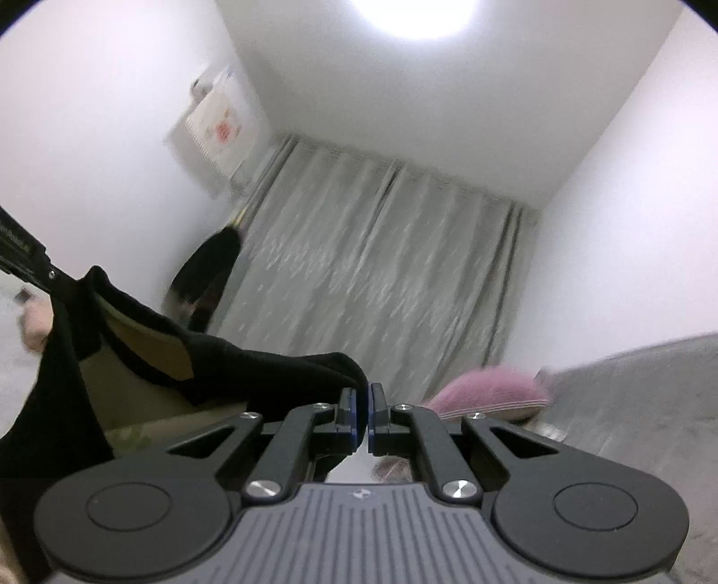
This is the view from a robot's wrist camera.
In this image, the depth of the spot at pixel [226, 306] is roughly 2.835 metres.
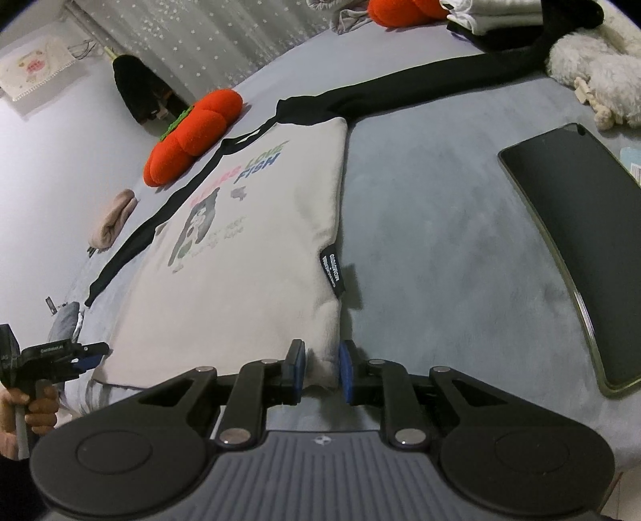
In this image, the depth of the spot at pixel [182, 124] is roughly 0.660 metres.
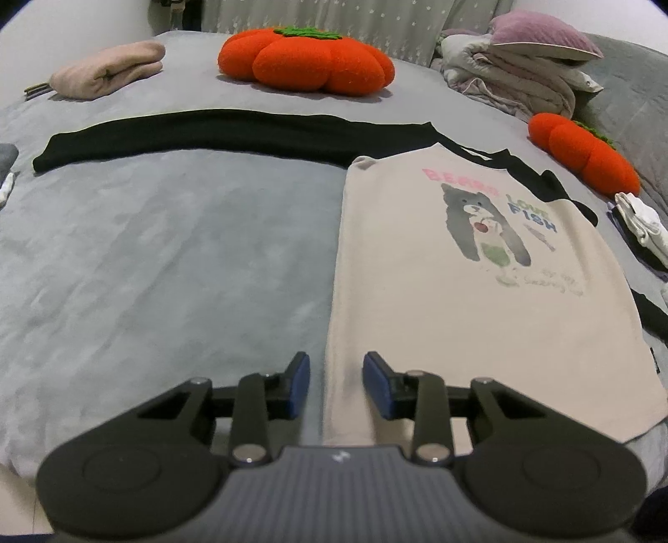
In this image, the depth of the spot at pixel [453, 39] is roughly 0.959 metres.
